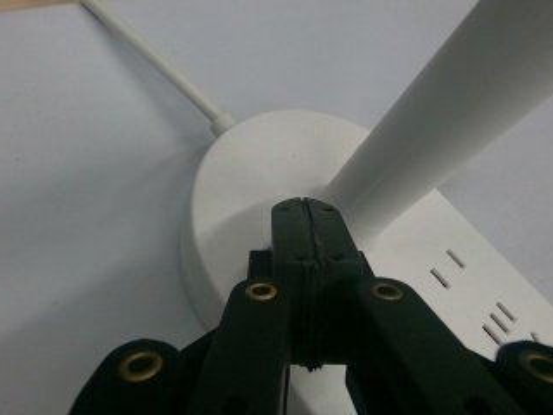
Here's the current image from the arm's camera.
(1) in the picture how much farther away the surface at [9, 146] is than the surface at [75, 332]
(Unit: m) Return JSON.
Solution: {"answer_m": 0.021}
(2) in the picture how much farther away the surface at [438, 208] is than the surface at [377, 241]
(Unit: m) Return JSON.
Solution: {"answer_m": 0.020}
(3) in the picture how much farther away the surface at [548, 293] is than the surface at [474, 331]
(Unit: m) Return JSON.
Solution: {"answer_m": 0.066}
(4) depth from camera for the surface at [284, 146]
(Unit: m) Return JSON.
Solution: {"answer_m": 0.134}
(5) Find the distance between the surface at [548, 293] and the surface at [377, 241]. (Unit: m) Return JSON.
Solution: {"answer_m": 0.124}
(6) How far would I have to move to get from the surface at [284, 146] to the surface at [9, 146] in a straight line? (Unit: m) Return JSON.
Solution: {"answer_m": 0.099}
